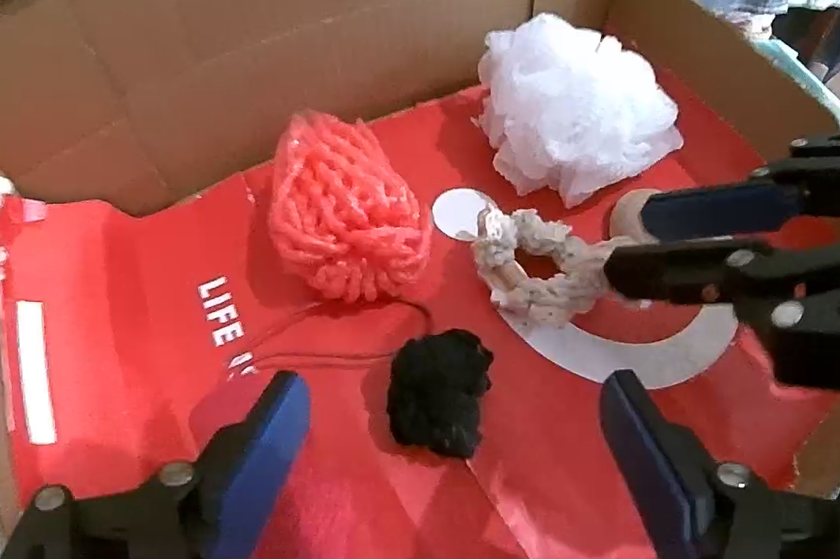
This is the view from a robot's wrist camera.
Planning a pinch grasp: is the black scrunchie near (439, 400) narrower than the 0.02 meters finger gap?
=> no
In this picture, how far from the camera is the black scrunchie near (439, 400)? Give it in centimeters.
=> 14.3
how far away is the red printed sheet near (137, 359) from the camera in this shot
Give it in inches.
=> 6.3
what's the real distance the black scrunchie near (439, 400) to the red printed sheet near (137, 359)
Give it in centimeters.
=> 12.3
